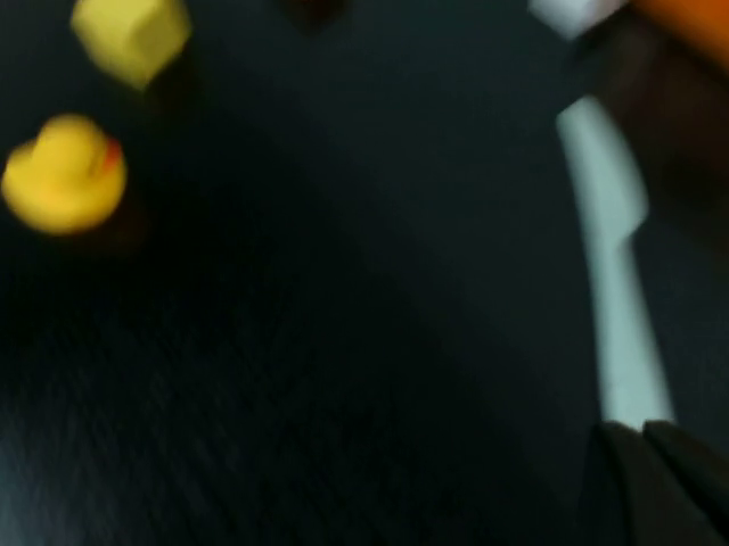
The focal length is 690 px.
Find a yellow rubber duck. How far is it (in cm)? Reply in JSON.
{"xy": [63, 176], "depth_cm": 30.1}
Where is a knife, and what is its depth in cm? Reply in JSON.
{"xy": [615, 262], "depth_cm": 30.8}
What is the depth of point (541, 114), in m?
0.341
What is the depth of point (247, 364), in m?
0.290
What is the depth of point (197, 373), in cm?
28.8
